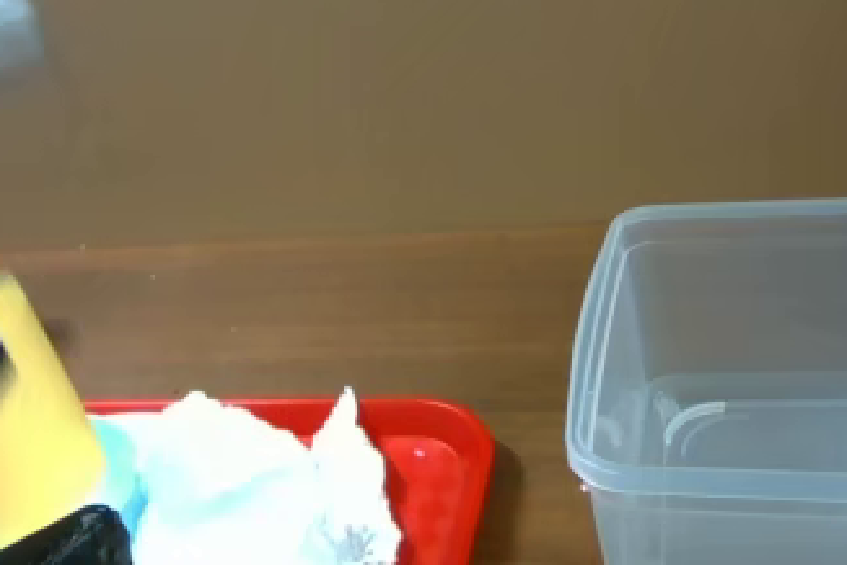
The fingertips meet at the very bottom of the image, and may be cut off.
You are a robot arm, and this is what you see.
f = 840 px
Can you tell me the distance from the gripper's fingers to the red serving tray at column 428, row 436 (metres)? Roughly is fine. roughly 0.33 m
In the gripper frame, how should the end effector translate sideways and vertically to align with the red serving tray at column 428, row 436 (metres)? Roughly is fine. 0.05 m to the left / 0.19 m down
